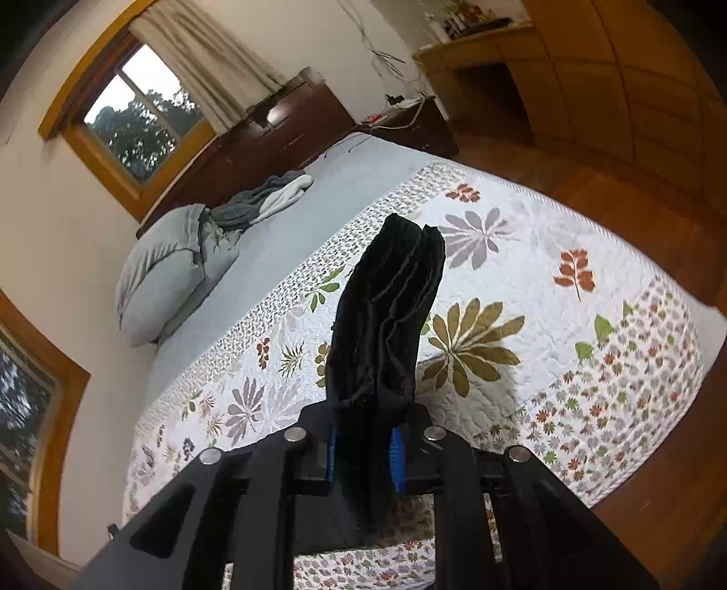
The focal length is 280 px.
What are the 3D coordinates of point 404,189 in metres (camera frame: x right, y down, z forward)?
(0.115, -0.328, 0.717)

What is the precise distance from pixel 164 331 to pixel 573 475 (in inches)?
66.87

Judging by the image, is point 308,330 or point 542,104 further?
point 542,104

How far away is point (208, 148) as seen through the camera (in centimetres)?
151.9

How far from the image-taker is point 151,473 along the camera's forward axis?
2.073 ft

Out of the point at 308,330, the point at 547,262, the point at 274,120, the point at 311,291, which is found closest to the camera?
the point at 547,262

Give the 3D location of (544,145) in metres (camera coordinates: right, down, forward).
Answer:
(1.079, -0.968, 1.183)

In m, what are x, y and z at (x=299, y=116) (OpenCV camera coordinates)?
(-0.426, -1.297, 1.527)

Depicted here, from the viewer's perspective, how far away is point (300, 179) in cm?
126.4

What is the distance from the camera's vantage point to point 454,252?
18.13 inches

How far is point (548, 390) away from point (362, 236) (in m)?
0.551

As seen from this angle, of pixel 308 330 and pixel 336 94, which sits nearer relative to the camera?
pixel 308 330

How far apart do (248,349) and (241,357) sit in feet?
0.117

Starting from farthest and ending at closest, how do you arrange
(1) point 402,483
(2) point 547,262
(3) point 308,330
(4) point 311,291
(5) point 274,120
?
(5) point 274,120 → (4) point 311,291 → (3) point 308,330 → (2) point 547,262 → (1) point 402,483

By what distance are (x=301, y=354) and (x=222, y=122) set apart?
1745 mm

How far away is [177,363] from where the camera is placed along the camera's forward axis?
1002mm

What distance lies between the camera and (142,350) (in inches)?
69.33

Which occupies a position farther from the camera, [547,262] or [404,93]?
[404,93]

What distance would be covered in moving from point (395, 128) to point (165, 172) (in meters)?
1.719

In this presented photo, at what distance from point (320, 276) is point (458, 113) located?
1960 millimetres

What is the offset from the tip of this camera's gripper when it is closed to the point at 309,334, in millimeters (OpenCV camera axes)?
(-112, 18, 447)

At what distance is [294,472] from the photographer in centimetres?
6.5

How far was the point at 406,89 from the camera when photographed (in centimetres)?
161.3

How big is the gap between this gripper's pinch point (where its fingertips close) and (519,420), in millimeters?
227

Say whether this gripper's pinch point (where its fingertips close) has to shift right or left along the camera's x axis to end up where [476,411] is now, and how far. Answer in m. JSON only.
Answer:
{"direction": "right", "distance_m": 0.131}

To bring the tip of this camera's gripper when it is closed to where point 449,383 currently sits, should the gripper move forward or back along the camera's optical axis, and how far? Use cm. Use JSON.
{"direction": "forward", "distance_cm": 20.1}

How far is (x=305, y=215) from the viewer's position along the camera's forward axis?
1055 mm
